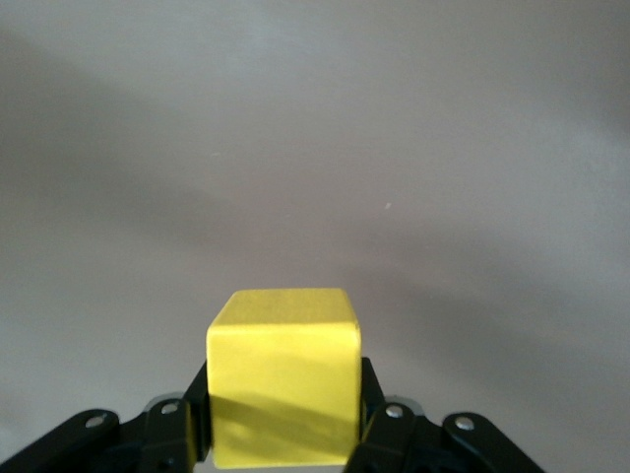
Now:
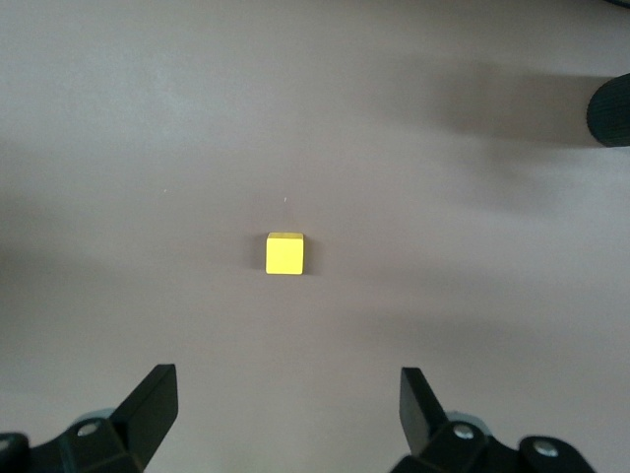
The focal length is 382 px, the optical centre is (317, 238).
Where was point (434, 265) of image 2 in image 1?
[581, 350]
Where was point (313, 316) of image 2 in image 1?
[382, 371]
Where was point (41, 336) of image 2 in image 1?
[27, 303]
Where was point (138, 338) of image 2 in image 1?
[144, 337]
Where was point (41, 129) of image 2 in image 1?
[57, 22]
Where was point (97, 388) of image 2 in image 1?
[86, 381]
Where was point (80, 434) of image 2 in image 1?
on the gripper
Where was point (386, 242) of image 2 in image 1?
[519, 301]
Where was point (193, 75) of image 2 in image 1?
out of view
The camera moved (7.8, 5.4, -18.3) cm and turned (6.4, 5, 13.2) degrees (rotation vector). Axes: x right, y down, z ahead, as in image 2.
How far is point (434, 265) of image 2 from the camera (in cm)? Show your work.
Same point in image 1: (581, 350)
Lens distortion: small
With the camera's turn undone = (581, 350) rotated by (-6.4, -5, -13.2) degrees = (564, 331)
Shift in x = 564 - 434 = 130 px
Pixels from centre = 564 - 317 = 247 px
Depth = (focal length * move right - pixels from centre * move ahead) / shift = (382 * 7.8 - 247 * (-18.3)) / 130 = (2979.6 - (-4520.1)) / 130 = 7499.7 / 130 = 57.7 cm
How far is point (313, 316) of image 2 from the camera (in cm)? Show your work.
Same point in image 1: (382, 371)
Lens distortion: small
With the camera's turn undone = (382, 371) rotated by (-6.4, -5, -13.2) degrees = (385, 403)
Shift in y = 403 - 316 = 87 px
Pixels from centre = 403 - 238 = 165 px
Depth = (focal length * move down - pixels from centre * move ahead) / shift = (382 * 5.4 - 165 * (-18.3)) / 87 = (2062.8 - (-3019.5)) / 87 = 5082.3 / 87 = 58.4 cm
